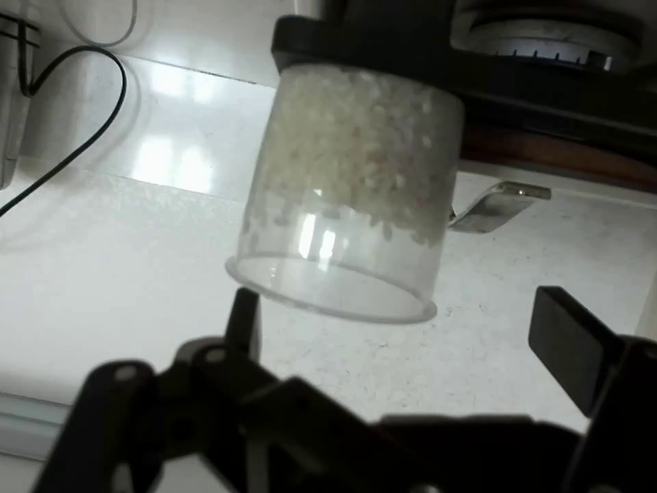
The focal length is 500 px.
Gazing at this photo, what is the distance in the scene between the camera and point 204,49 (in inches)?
18.46

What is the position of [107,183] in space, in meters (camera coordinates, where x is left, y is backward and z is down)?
(0.296, -0.656, -0.084)

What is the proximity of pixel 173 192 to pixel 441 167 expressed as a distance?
0.572m

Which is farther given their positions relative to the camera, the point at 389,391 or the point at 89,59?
the point at 389,391

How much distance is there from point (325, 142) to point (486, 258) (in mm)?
586

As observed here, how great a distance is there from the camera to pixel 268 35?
35.2 cm

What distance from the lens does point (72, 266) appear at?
678 millimetres

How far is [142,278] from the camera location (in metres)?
0.684

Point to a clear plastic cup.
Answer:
(351, 172)

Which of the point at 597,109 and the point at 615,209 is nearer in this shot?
the point at 597,109

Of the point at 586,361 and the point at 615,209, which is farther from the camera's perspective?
the point at 615,209

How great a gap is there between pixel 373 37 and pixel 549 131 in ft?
0.247

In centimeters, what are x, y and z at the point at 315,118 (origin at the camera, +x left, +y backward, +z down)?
(0.3, -13.3, -3.4)

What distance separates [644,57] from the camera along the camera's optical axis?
25.4cm

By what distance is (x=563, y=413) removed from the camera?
720 millimetres

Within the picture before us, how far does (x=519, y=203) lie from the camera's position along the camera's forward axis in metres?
0.215

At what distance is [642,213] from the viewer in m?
0.668

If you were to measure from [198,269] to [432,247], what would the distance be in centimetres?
57.8
